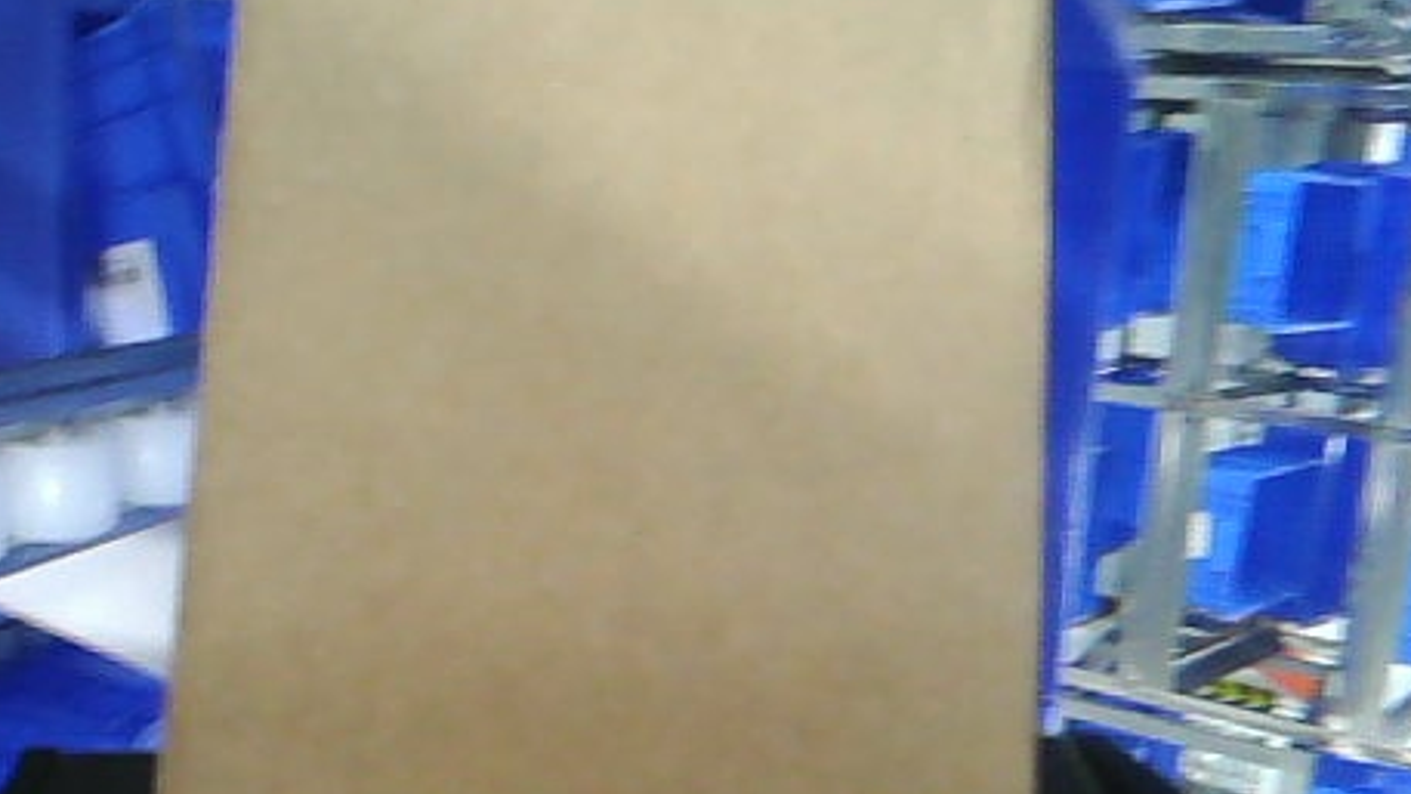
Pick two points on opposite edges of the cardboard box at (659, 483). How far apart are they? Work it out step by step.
True size ≈ 5.0 cm
Endpoints: (201, 472), (1041, 493)
Apparent size = sqrt((1041 - 201)^2 + (493 - 472)^2) = 840 px
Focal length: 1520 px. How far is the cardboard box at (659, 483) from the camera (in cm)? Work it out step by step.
Distance from the camera = focal length * true size / apparent size = 1520 * 5.0 / 840 = 9.0 cm
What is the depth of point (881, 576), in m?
0.089
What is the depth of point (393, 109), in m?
0.092
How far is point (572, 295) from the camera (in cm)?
9.1
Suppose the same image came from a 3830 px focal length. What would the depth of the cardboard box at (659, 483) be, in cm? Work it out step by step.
Distance from the camera = focal length * true size / apparent size = 3830 * 5.0 / 840 = 22.8 cm
